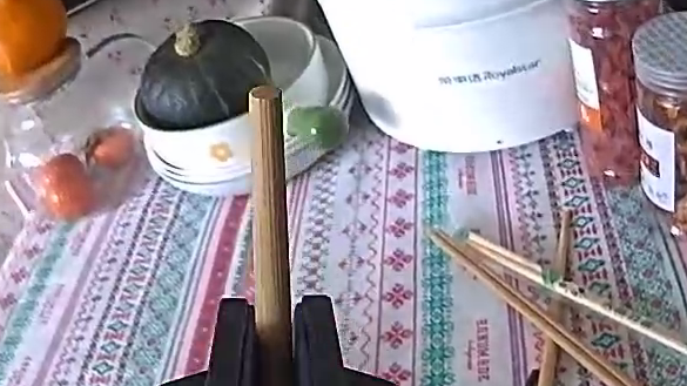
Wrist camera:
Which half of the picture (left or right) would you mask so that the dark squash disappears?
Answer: left
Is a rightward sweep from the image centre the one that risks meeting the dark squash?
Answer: no
